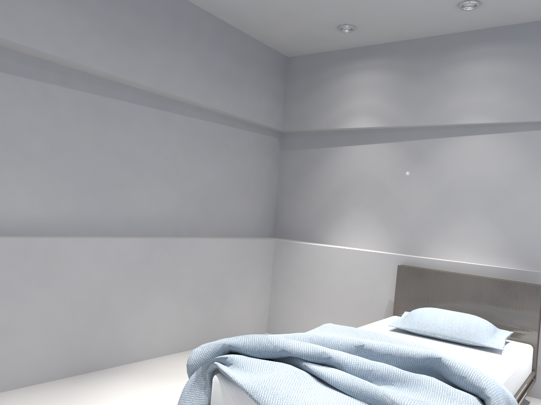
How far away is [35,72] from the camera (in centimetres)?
286

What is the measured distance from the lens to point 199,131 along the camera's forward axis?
3968 mm

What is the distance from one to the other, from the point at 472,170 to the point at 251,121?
196cm

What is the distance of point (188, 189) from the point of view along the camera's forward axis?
3.91m

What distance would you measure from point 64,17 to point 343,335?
2545 mm

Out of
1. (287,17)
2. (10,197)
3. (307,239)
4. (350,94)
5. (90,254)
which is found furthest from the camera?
(307,239)

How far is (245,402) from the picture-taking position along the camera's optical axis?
6.53ft

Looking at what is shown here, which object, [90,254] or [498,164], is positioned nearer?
[90,254]

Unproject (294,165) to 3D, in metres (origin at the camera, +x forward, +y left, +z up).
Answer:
(4.78, -0.25, 0.37)

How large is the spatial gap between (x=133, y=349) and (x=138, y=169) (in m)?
1.32

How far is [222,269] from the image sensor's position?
13.2 ft

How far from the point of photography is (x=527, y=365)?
2990 mm

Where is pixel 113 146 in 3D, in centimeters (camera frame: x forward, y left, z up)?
(332, 111, 40)

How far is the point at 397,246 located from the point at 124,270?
2.27 meters

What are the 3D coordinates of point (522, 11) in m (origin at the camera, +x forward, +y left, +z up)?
(3.35, -1.80, 1.37)

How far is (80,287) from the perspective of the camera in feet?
9.99

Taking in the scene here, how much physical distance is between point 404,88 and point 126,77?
230cm

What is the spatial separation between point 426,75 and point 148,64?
225cm

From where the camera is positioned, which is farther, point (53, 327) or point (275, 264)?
point (275, 264)

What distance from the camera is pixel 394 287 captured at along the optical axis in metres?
3.91

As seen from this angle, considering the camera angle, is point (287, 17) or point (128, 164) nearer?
point (128, 164)

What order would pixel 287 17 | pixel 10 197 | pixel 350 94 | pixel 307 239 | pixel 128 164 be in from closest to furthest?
pixel 10 197
pixel 128 164
pixel 287 17
pixel 350 94
pixel 307 239

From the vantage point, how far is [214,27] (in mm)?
3879
